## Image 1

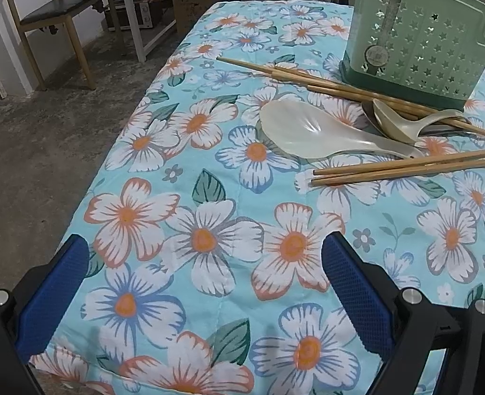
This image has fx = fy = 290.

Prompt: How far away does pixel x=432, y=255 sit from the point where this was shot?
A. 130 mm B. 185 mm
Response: B

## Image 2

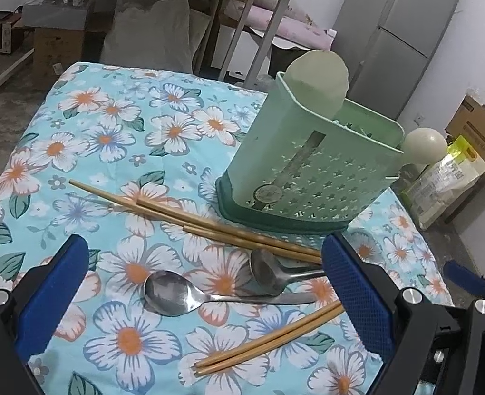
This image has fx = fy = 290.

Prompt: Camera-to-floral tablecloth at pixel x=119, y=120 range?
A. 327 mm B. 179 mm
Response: A

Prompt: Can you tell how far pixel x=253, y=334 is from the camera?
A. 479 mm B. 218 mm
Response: B

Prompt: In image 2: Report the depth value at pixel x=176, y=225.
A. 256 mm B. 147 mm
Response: A

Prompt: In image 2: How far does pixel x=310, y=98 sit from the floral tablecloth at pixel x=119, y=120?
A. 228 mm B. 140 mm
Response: A

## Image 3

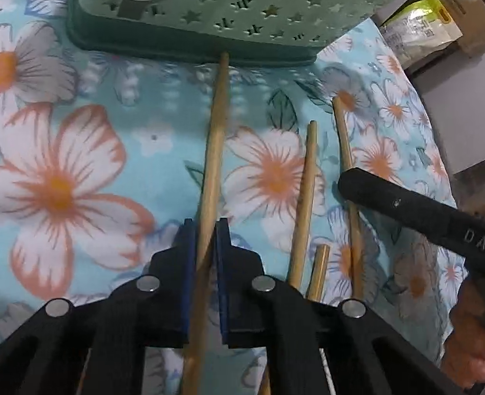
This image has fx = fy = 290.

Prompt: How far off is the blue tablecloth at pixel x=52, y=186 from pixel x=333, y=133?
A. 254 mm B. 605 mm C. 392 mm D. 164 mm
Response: D

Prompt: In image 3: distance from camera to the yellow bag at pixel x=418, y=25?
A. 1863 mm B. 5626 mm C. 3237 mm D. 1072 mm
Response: D

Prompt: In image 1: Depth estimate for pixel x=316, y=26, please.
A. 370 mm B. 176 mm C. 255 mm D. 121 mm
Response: A

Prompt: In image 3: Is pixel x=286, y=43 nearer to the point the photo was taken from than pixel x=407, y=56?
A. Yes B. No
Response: A

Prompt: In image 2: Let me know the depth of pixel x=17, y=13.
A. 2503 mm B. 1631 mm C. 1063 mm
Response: C

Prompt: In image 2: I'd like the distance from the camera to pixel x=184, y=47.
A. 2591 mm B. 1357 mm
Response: B

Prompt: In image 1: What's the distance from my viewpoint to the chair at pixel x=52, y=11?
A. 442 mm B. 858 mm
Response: B

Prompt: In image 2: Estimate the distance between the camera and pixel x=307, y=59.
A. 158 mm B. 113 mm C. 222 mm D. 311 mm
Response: C

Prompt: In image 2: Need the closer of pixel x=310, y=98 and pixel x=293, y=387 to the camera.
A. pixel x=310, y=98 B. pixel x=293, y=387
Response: B

